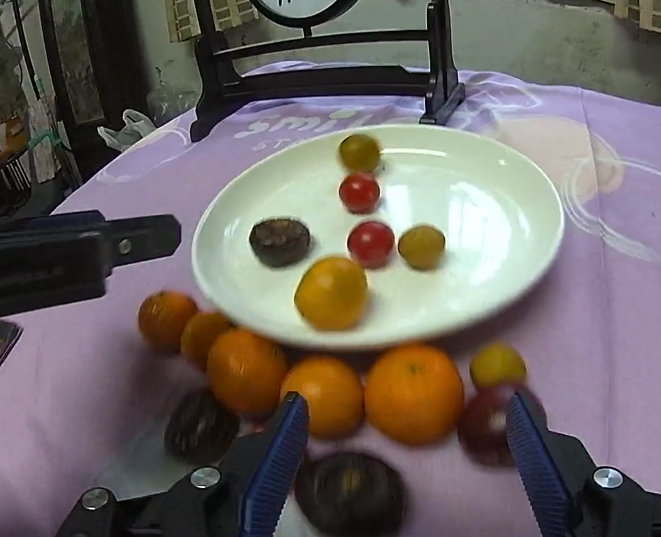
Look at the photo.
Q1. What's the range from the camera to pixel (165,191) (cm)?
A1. 42.6 cm

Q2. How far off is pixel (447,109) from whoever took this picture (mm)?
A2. 424 mm

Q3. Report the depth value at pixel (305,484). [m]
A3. 0.149 m

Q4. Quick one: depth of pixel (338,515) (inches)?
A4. 5.4 in

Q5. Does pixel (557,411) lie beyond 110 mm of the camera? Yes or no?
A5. yes

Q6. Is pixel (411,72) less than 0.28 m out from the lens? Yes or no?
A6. no

